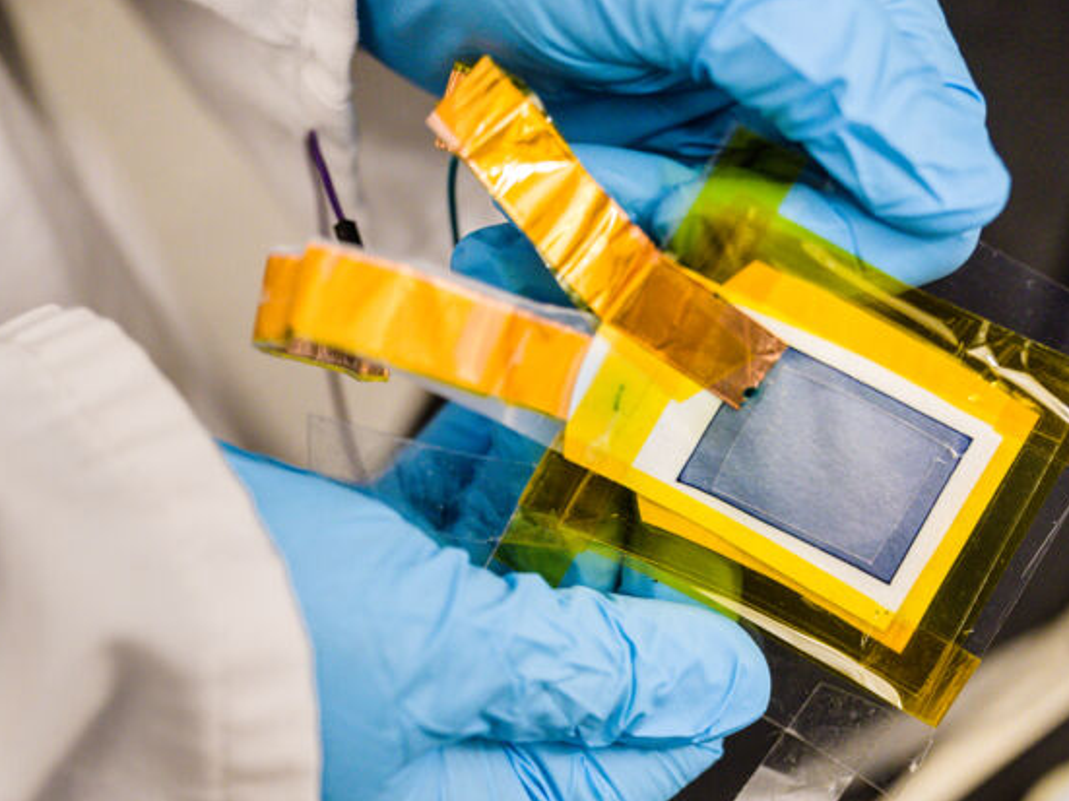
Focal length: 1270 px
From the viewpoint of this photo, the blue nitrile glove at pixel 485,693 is 7.6 inches away.
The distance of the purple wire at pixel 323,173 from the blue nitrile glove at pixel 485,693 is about 4.1 inches.
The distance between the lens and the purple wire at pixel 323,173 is 9.2 inches.
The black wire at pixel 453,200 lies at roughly 10.4 inches from the camera.
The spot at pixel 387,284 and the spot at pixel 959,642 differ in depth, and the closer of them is the spot at pixel 387,284.
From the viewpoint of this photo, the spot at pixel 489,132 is 7.5 inches away.
